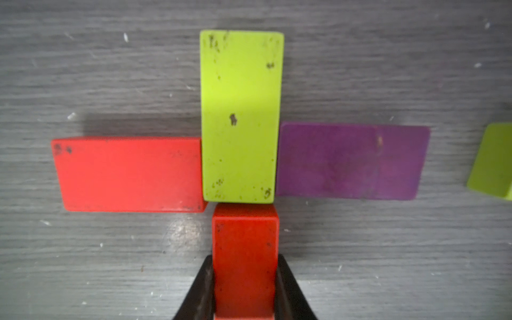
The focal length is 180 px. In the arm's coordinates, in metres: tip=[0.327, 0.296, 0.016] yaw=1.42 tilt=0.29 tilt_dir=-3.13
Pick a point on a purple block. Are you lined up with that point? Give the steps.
Purple block: pixel (354, 161)
Spot straight below the gripper: (247, 263)
Error right in the picture ≈ 0.042 m
Error up in the picture ≈ 0.054 m
Picture right, in the arm's axes = (cos(yaw), sin(yaw)) = (cos(1.42), sin(1.42)) = (0.150, 0.989)
Picture up, in the arm's axes = (-sin(yaw), cos(yaw)) = (-0.989, 0.150)
Move = error right · picture right + error up · picture up = 0.042 · (0.150, 0.989) + 0.054 · (-0.989, 0.150) = (-0.047, 0.050) m
Target = tip + move = (0.327, 0.296) + (-0.047, 0.050) = (0.280, 0.346) m
Distance to move = √((-0.047)² + 0.050²) = 0.069 m
Lined up (within 0.02 m)? 0.069 ≥ 0.02, so no
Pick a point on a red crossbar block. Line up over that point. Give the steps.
Red crossbar block: pixel (120, 174)
Spot straight below the gripper: (247, 263)
Error right in the picture ≈ -0.053 m
Error up in the picture ≈ 0.049 m
Picture right, in the arm's axes = (cos(yaw), sin(yaw)) = (cos(1.42), sin(1.42)) = (0.150, 0.989)
Picture up, in the arm's axes = (-sin(yaw), cos(yaw)) = (-0.989, 0.150)
Move = error right · picture right + error up · picture up = -0.053 · (0.150, 0.989) + 0.049 · (-0.989, 0.150) = (-0.056, -0.045) m
Target = tip + move = (0.327, 0.296) + (-0.056, -0.045) = (0.271, 0.251) m
Distance to move = √((-0.056)² + (-0.045)²) = 0.072 m
Lined up before moving (within 0.02 m)? 0.072 ≥ 0.02, so no
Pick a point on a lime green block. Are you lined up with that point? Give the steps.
Lime green block: pixel (253, 154)
Spot straight below the gripper: (247, 263)
Error right in the picture ≈ 0.002 m
Error up in the picture ≈ 0.057 m
Picture right, in the arm's axes = (cos(yaw), sin(yaw)) = (cos(1.42), sin(1.42)) = (0.150, 0.989)
Picture up, in the arm's axes = (-sin(yaw), cos(yaw)) = (-0.989, 0.150)
Move = error right · picture right + error up · picture up = 0.002 · (0.150, 0.989) + 0.057 · (-0.989, 0.150) = (-0.056, 0.011) m
Target = tip + move = (0.327, 0.296) + (-0.056, 0.011) = (0.271, 0.307) m
Distance to move = √((-0.056)² + 0.011²) = 0.057 m
Lined up (within 0.02 m)? 0.057 ≥ 0.02, so no
